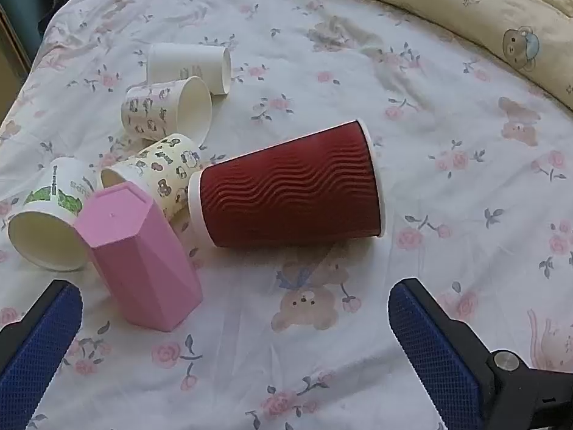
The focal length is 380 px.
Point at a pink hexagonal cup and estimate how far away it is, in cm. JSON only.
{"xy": [139, 259], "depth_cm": 20.9}
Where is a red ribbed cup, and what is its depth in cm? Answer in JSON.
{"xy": [309, 190], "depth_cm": 23.5}
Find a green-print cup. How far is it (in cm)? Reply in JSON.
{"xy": [44, 237], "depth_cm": 27.7}
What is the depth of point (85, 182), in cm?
31.3
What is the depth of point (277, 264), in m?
0.27
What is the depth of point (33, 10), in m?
0.59
